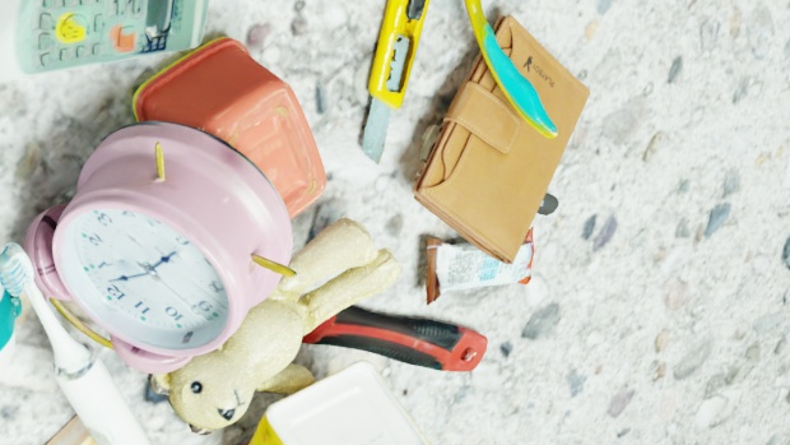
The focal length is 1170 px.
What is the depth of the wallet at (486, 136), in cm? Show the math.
Opposite edges: (548, 51), (456, 233)
True span ≈ 13.1 cm
Apparent span = √((548 − 456)² + (233 − 51)²) = 204 px
Depth = focal length × true span / apparent span = 1170 × 13.1 / 204 = 75.1 cm
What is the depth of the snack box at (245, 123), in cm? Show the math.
Opposite edges: (148, 79), (324, 190)
True span ≈ 11.3 cm
Apparent span = √((324 − 148)² + (190 − 79)²) = 208 px
Depth = focal length × true span / apparent span = 1170 × 11.3 / 208 = 63.6 cm
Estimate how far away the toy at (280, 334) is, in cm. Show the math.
Opposite edges: (187, 425), (388, 250)
True span ≈ 15.4 cm
Apparent span = √((388 − 187)² + (425 − 250)²) = 267 px
Depth = focal length × true span / apparent span = 1170 × 15.4 / 267 = 67.5 cm
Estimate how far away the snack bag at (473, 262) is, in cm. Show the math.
Opposite edges: (425, 270), (533, 263)
True span ≈ 7.4 cm
Apparent span = √((533 − 425)² + (270 − 263)²) = 108 px
Depth = focal length × true span / apparent span = 1170 × 7.4 / 108 = 80.2 cm
